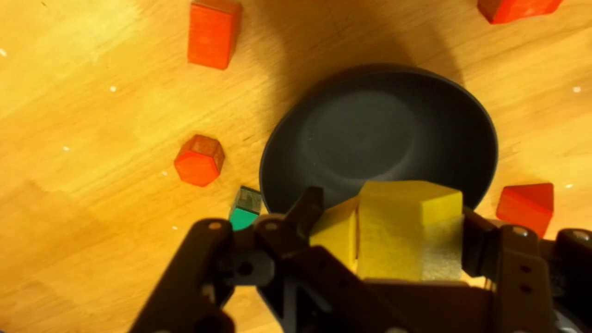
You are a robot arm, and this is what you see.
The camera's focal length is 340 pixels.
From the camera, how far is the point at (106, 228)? 35.9 cm.
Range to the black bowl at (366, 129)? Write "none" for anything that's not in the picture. 28.3 cm.
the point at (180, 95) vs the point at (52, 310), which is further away The point at (52, 310).
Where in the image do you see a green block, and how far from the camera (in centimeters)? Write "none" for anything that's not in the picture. (243, 216), 30.4 cm
